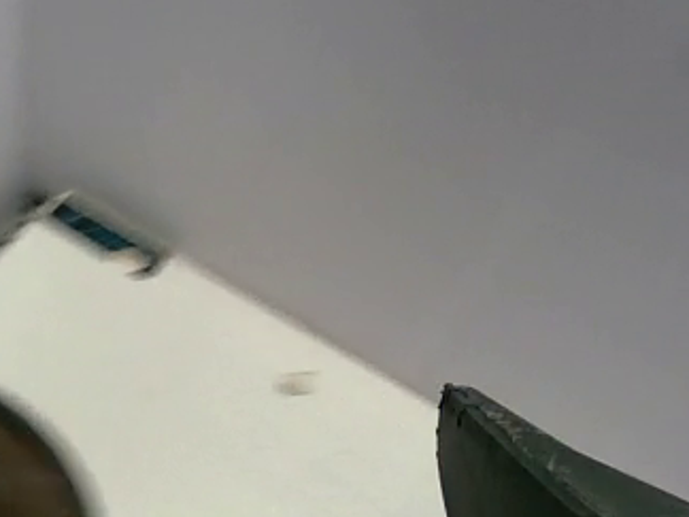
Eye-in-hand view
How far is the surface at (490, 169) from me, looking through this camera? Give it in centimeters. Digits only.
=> 53.1
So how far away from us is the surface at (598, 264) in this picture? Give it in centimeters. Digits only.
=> 54.6
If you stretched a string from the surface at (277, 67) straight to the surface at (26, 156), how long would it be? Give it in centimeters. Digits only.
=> 28.6
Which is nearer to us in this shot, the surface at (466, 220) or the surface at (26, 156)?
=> surface at (466, 220)
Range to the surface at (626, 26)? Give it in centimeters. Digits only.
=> 44.3
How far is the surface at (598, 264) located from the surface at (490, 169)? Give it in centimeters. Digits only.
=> 9.2
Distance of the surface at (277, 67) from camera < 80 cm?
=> Yes
